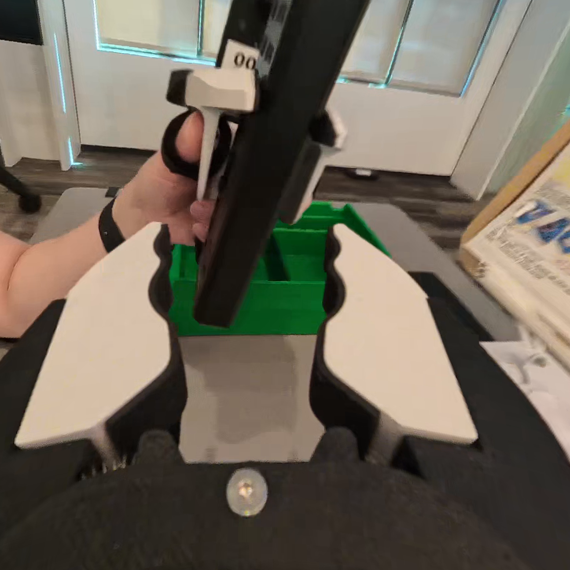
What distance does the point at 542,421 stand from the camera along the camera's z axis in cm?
7.1

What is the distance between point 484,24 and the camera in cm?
273.9

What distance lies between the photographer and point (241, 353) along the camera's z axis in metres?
0.445

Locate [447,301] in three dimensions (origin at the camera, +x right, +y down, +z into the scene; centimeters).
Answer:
(25.7, 1.8, 61.2)

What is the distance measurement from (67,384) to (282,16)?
125 mm

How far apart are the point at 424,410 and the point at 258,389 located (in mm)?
357

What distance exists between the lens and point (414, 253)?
0.722 metres

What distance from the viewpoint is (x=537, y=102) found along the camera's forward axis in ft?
9.598

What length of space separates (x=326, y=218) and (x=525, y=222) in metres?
0.277

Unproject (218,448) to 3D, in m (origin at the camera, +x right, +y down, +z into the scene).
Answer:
(-0.067, 0.151, 0.354)

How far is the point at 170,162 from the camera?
177 mm

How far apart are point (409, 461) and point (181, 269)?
1.596 ft

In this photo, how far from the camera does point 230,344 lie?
0.452 metres

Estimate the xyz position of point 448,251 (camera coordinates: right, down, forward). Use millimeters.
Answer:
(1013, -245, 2356)

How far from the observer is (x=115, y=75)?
7.512ft

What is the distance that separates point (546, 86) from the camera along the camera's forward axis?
2.843 m
